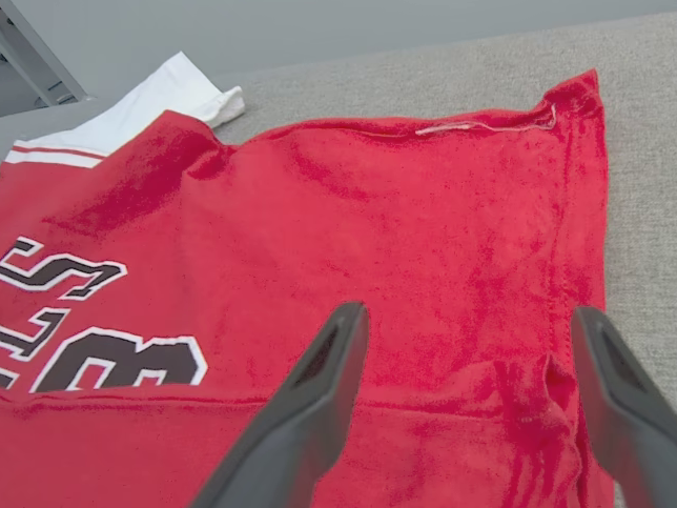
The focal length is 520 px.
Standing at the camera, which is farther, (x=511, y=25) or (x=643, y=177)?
(x=511, y=25)

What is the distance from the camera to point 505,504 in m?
0.131

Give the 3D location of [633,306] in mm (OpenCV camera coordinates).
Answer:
(98, 18, 157)

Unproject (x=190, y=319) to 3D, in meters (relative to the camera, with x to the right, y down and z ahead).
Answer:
(-0.058, 0.026, 0.223)

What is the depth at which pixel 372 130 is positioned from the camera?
0.258 m

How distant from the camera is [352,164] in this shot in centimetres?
24.8

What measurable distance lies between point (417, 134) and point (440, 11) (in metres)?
0.363

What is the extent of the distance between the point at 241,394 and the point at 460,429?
77mm

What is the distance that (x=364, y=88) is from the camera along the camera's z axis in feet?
1.075

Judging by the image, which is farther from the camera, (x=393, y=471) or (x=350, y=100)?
(x=350, y=100)

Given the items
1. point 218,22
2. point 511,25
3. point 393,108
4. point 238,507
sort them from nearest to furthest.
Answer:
point 238,507
point 393,108
point 511,25
point 218,22

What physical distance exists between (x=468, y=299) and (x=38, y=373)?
18.4cm

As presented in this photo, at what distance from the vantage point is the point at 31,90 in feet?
6.041

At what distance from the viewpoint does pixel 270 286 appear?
0.722 feet

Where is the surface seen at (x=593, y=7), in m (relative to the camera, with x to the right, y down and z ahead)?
(0.250, -0.246, 0.475)

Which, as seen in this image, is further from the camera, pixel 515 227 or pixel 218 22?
pixel 218 22

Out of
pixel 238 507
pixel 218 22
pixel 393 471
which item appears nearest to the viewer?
pixel 238 507

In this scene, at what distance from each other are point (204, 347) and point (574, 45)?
259mm

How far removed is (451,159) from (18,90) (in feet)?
6.643

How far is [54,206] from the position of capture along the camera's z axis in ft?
0.944

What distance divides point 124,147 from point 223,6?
42.6 centimetres

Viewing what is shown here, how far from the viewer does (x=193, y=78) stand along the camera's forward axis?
1.269ft

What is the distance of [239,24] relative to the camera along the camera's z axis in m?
0.654
